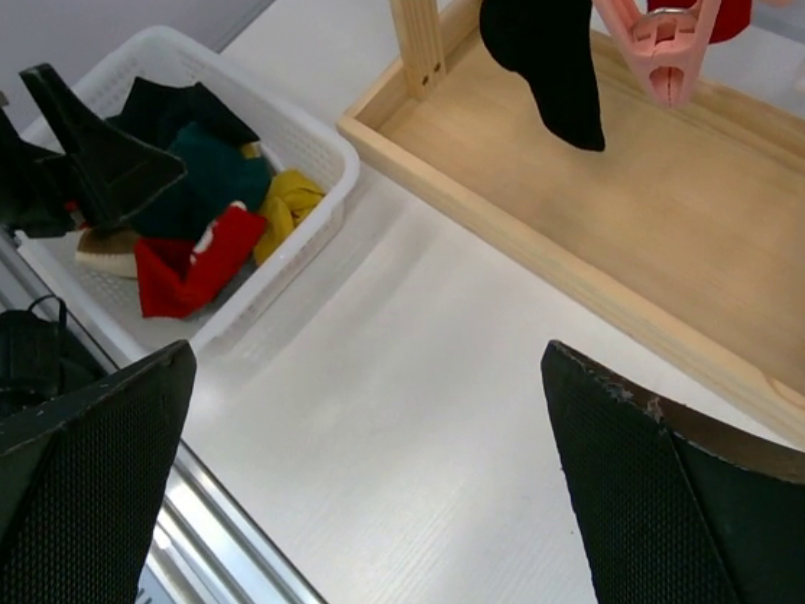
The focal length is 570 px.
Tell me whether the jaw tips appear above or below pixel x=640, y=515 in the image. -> The jaw tips appear above pixel x=640, y=515 in the image.
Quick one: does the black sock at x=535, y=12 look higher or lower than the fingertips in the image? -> The black sock at x=535, y=12 is higher in the image.
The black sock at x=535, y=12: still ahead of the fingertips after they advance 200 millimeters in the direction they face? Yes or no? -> yes
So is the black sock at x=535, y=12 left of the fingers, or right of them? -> Right, as far as I can tell.
